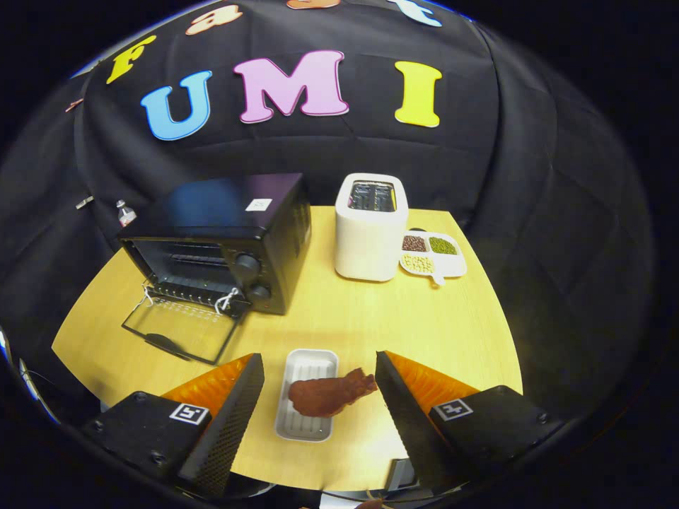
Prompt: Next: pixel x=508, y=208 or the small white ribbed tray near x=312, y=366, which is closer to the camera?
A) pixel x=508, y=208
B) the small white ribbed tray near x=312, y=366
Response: B

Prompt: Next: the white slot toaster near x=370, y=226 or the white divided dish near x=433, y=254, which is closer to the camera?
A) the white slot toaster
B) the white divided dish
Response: A

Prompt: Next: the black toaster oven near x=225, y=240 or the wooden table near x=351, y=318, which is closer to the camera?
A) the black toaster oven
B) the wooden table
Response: A

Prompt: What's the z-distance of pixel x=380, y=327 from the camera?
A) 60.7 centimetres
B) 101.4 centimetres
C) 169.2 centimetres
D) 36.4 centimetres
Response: D

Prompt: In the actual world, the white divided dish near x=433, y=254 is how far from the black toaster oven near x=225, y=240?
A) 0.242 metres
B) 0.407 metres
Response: B

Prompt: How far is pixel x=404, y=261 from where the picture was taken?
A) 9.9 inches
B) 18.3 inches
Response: B

